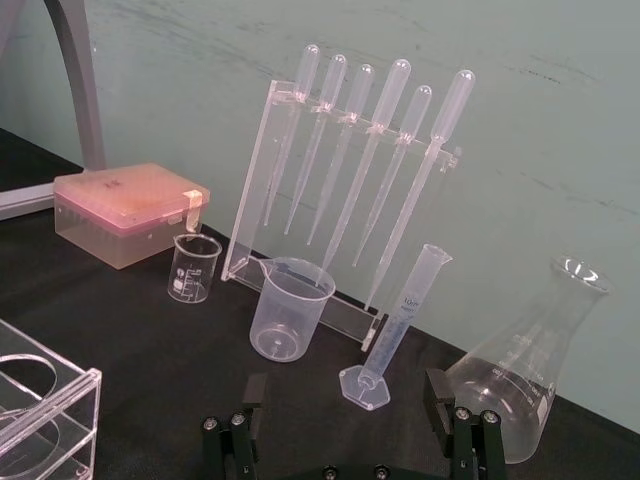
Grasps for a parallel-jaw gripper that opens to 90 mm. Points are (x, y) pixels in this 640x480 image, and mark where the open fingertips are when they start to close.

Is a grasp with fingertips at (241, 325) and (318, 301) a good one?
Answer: No

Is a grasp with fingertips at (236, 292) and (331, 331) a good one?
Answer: Yes

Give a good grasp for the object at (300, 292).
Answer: [[236, 289], [335, 325]]

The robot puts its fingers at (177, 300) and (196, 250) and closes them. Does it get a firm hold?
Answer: No

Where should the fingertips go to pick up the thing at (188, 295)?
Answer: [[171, 256], [210, 294]]

